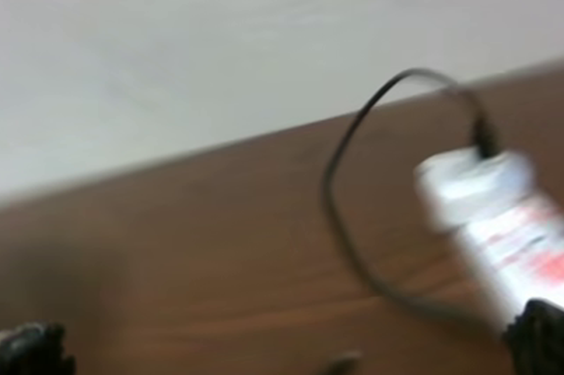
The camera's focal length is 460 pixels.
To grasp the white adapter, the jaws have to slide right.
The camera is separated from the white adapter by 11 inches.
